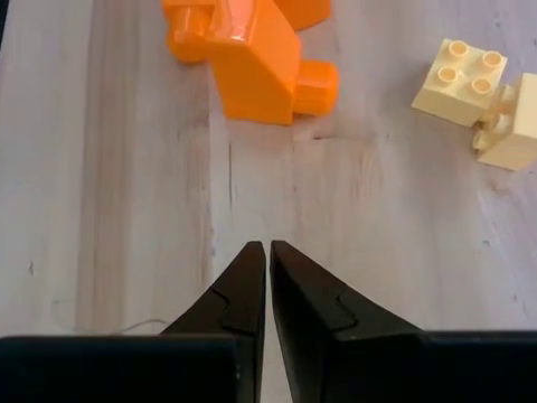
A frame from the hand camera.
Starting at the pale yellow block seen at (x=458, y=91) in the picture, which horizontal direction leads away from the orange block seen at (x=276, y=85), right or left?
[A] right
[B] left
A

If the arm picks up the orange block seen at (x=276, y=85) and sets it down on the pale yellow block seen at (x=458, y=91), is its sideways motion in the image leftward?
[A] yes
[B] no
B

